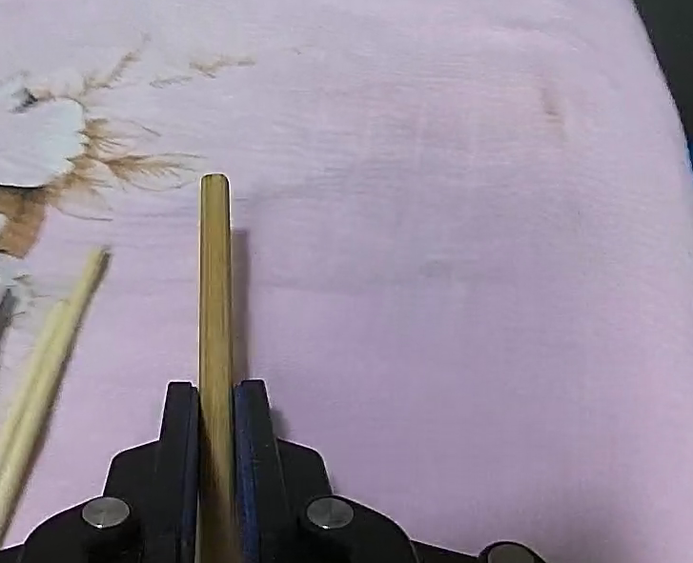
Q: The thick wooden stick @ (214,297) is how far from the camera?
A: I'd estimate 14.1 centimeters.
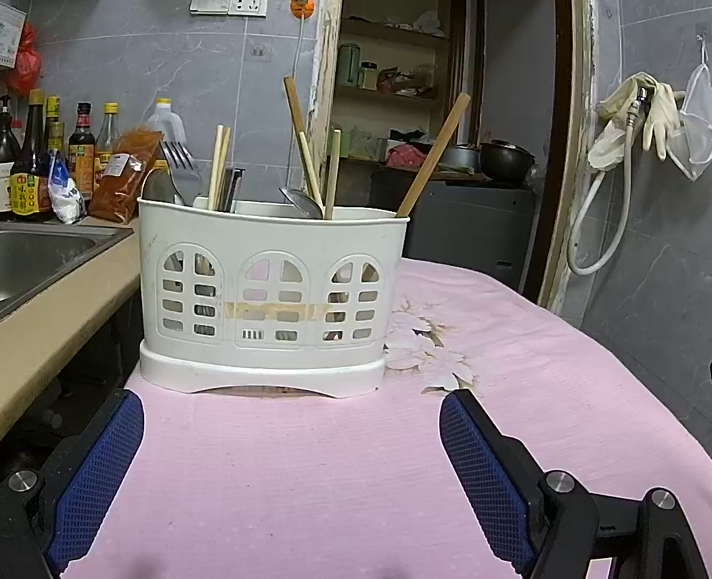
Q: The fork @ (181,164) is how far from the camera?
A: I'd estimate 75.9 centimeters.
